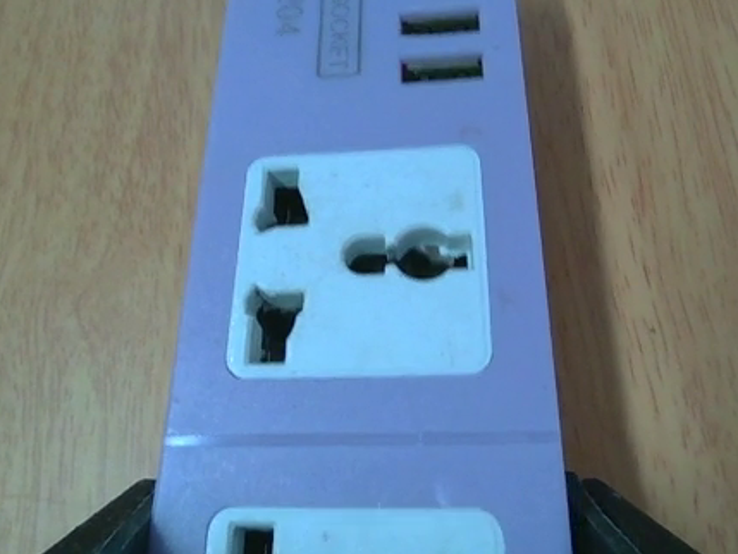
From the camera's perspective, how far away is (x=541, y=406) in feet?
0.261

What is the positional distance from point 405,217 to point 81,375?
0.069 meters

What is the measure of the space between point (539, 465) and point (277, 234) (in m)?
0.046

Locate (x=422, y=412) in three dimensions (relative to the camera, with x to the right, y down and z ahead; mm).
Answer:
(6, 16, 81)

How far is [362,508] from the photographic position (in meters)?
0.077

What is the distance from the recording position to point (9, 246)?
136mm

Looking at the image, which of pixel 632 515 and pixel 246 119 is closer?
pixel 632 515

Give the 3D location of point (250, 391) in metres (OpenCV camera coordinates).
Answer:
(-0.015, 0.014, 0.085)

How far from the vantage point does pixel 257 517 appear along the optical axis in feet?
0.255

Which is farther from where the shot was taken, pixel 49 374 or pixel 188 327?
pixel 49 374

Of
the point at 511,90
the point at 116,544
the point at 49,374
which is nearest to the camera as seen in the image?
the point at 116,544

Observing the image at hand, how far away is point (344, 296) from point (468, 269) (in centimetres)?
1.7

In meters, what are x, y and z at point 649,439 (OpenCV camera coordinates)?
(0.044, 0.025, 0.106)

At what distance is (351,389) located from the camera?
0.083 metres

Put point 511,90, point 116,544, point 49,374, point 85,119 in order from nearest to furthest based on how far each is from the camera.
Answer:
point 116,544 → point 511,90 → point 49,374 → point 85,119

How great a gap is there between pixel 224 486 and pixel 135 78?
0.349 ft

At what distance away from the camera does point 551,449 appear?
0.077 meters

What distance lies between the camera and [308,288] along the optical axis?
9.0 cm

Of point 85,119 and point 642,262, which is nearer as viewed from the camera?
point 642,262

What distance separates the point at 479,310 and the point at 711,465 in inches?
1.92

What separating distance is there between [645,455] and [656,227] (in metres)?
0.041

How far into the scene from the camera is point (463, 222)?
92 mm

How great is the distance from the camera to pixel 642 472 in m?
0.104
